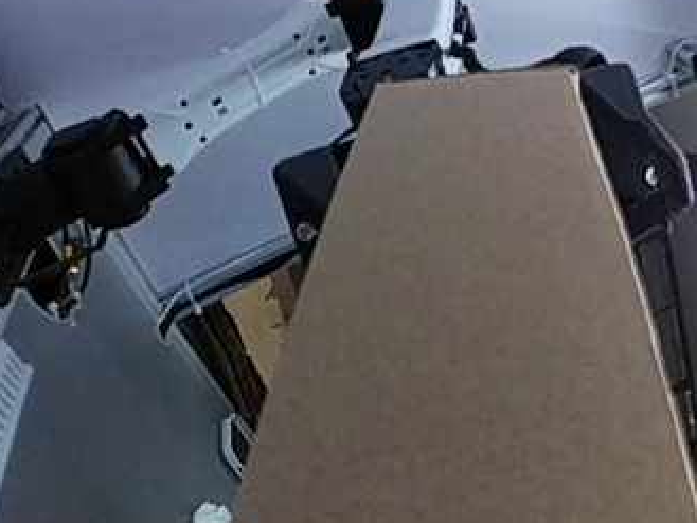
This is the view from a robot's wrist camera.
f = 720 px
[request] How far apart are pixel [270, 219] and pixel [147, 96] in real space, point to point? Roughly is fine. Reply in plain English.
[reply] The distance of pixel [270, 219] from pixel [147, 96] is about 21 centimeters.
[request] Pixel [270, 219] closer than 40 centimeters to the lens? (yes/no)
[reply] No.
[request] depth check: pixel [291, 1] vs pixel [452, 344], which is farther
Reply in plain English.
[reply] Of pixel [291, 1] and pixel [452, 344], the camera is farther from pixel [291, 1].
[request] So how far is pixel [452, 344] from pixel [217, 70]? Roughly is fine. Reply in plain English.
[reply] The actual distance between pixel [452, 344] and pixel [217, 70] is close to 51 centimeters.
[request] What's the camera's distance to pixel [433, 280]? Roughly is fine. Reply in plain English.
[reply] Pixel [433, 280] is at a depth of 10 centimeters.
